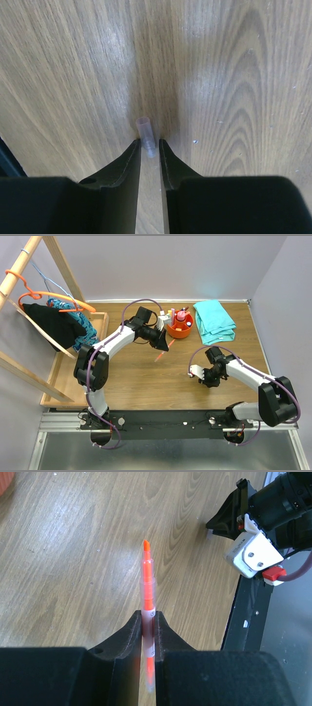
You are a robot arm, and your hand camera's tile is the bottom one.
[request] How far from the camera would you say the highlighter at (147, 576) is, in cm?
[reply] 11.5 centimeters.
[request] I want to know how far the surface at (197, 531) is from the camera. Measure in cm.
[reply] 35.8 centimeters.
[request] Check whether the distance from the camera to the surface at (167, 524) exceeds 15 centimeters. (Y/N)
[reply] Y.
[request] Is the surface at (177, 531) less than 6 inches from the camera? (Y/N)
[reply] N.
